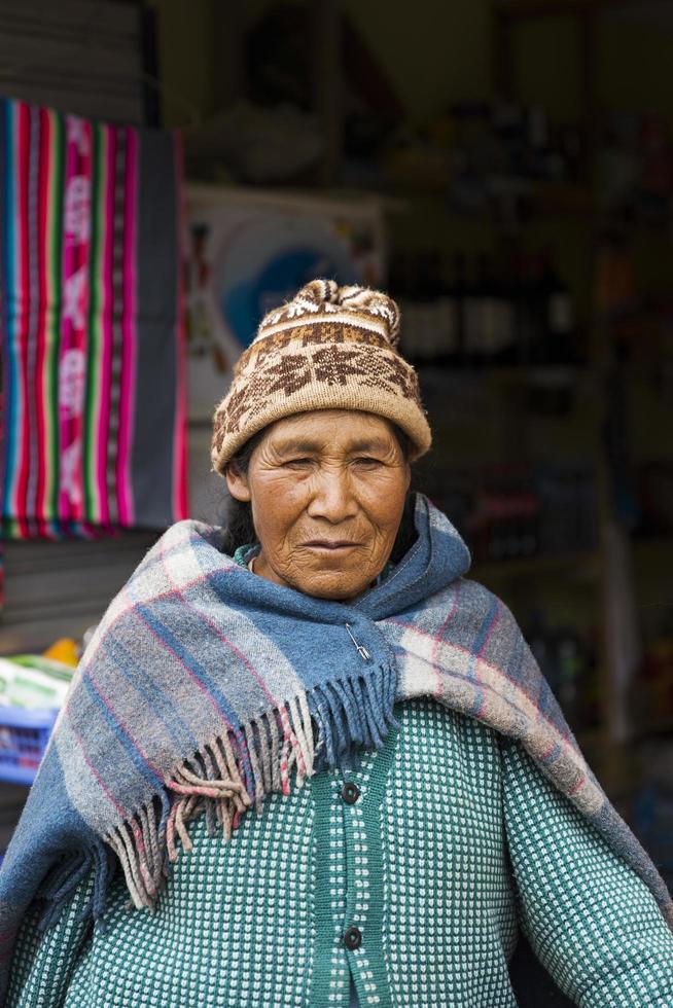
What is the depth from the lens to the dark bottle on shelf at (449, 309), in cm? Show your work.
Opposite edges: (447, 253), (450, 361)
Physical size across the view: about 34.6 cm
Size in the image = sqrt((450 - 447)^2 + (361 - 253)^2) = 108 px
Focal length: about 1330 px
Distance = focal length * physical size / size in the image = 1330 * 34.6 / 108 = 426.1 cm
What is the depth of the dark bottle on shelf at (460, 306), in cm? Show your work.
Opposite edges: (460, 252), (458, 360)
Physical size across the view: about 35.2 cm
Size in the image = sqrt((460 - 458)^2 + (360 - 252)^2) = 108 px
Distance = focal length * physical size / size in the image = 1330 * 35.2 / 108 = 433.5 cm
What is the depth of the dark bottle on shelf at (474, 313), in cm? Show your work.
Opposite edges: (474, 255), (474, 359)
Physical size across the view: about 33.6 cm
Size in the image = 359 - 255 = 104 px
Distance = focal length * physical size / size in the image = 1330 * 33.6 / 104 = 429.7 cm
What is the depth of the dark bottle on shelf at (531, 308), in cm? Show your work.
Opposite edges: (533, 252), (532, 363)
Physical size across the view: about 38.5 cm
Size in the image = sqrt((533 - 532)^2 + (363 - 252)^2) = 111 px
Distance = focal length * physical size / size in the image = 1330 * 38.5 / 111 = 461.3 cm
